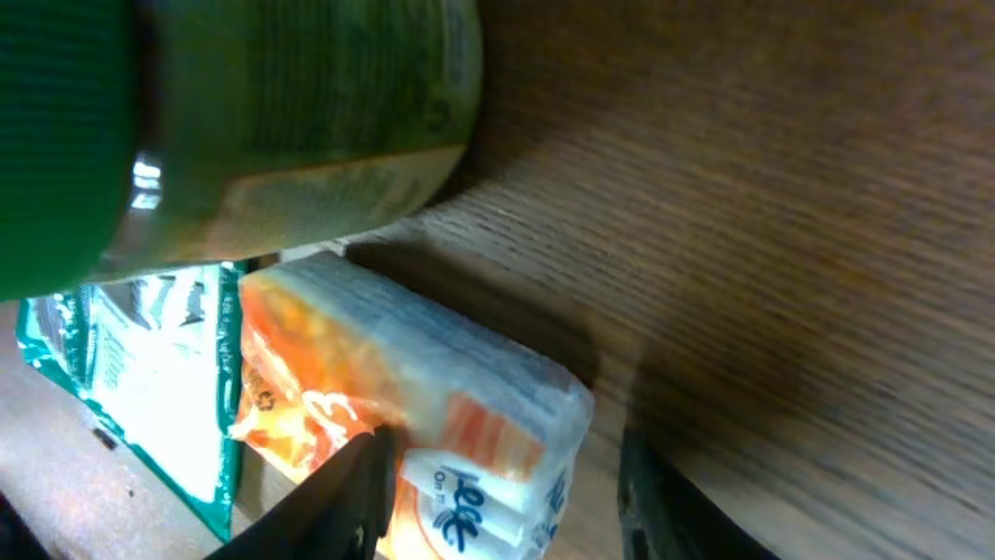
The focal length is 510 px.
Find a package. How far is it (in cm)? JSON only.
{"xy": [367, 358], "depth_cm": 9.5}
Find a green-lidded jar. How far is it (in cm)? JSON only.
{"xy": [233, 129], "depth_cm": 5.4}
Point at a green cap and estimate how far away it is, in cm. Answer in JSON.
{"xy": [67, 38], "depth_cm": 4.0}
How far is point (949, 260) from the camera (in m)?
0.067
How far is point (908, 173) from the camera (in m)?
0.067
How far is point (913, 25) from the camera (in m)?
0.064
